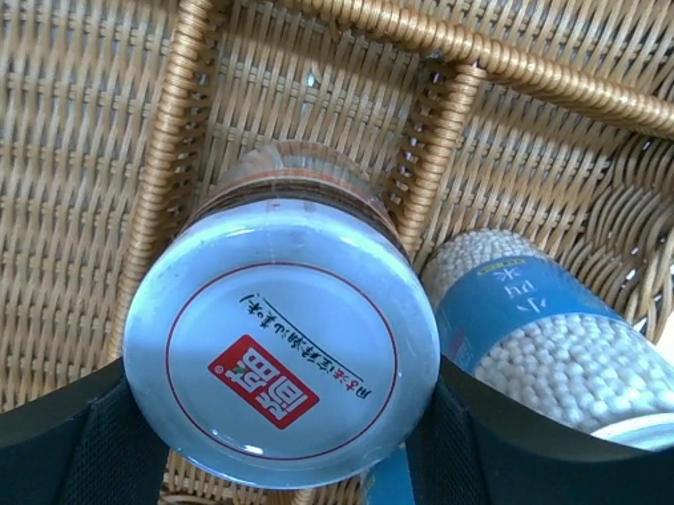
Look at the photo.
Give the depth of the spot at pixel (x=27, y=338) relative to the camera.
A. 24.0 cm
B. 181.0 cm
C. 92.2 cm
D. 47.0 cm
A
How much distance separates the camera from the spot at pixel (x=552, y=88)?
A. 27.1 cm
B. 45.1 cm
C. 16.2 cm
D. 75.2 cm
C
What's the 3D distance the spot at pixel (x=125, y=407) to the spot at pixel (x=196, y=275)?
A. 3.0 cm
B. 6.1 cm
A
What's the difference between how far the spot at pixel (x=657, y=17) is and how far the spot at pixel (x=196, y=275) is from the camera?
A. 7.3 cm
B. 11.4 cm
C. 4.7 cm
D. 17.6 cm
B
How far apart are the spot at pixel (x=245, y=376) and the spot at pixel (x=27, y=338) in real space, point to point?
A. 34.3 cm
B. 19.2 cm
B
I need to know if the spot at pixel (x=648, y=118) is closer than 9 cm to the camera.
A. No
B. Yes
A
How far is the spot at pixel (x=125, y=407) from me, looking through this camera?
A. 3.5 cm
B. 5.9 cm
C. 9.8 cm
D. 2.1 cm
C
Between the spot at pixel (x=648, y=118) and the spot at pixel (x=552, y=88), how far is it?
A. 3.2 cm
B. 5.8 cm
A
